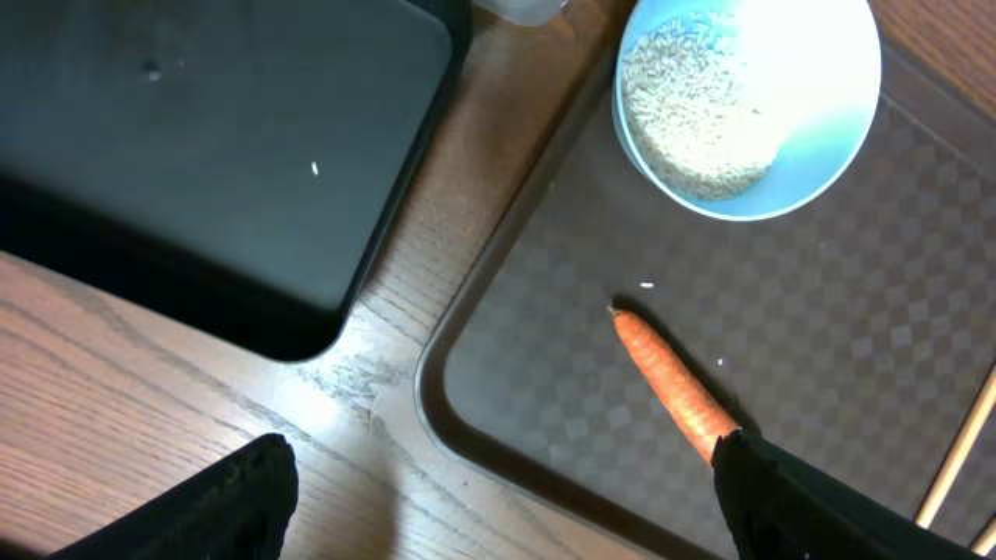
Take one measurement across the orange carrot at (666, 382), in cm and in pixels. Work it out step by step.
Physical size ≈ 2.1 cm
Edge pixels: (655, 392), (685, 366)
Size in pixels = √((685 - 655)² + (392 - 366)²) = 40 px
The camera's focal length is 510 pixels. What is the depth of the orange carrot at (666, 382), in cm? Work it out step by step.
Distance = focal length × physical size / size in pixels = 510 × 2.1 / 40 = 26.8 cm
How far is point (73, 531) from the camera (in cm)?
27.7
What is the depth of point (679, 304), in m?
0.279
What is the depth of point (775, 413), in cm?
29.5
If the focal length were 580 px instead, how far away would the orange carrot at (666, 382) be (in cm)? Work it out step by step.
Distance = focal length × physical size / size in pixels = 580 × 2.1 / 40 = 30.4 cm
